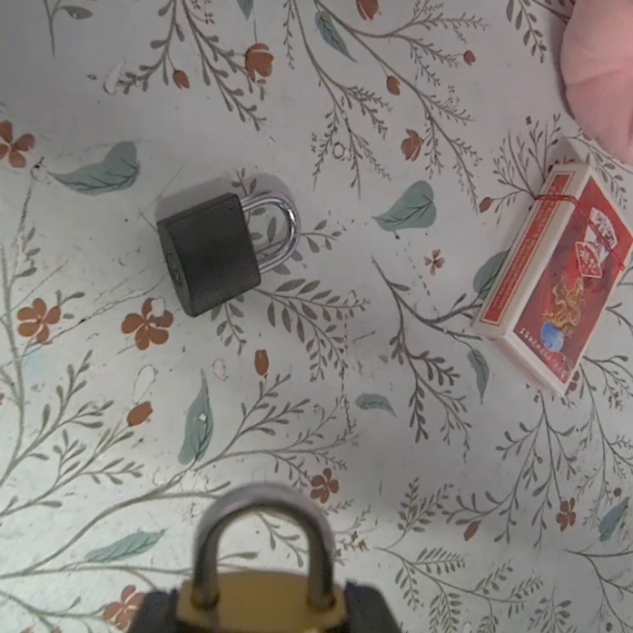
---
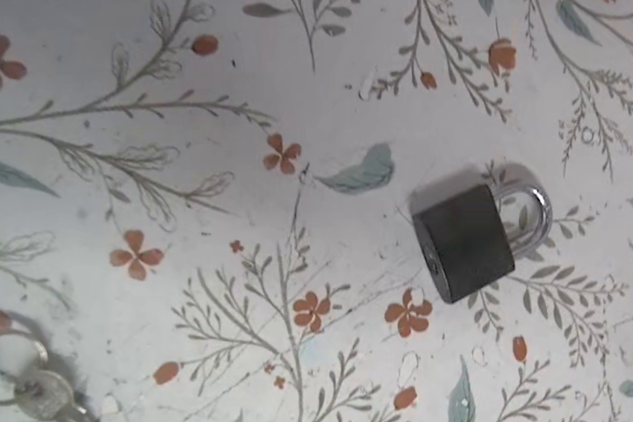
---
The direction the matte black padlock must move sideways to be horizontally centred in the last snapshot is left.
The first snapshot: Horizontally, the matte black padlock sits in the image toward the left.
